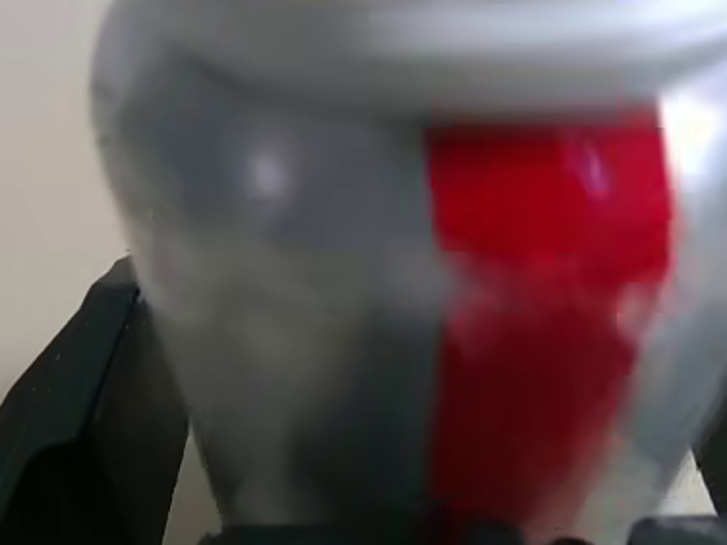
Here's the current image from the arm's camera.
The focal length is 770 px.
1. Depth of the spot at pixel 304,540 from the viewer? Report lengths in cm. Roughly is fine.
Roughly 6 centimetres from the viewpoint.
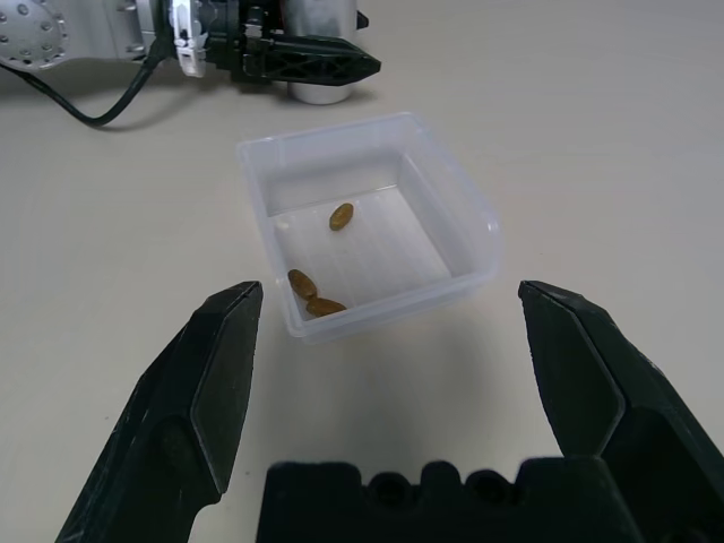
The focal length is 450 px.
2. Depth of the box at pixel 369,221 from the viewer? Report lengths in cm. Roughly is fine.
Roughly 26 centimetres from the viewpoint.
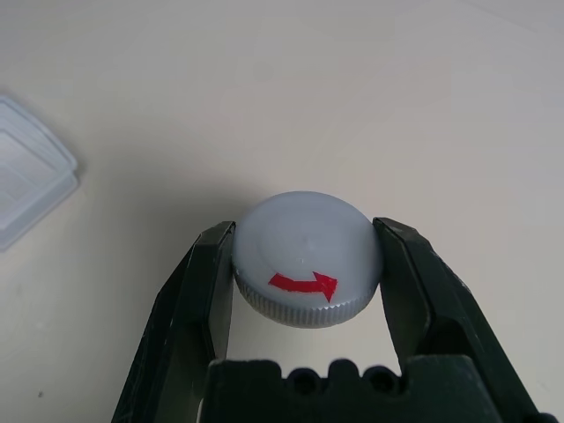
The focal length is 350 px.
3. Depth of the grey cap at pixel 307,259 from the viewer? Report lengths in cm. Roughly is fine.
Roughly 11 centimetres from the viewpoint.
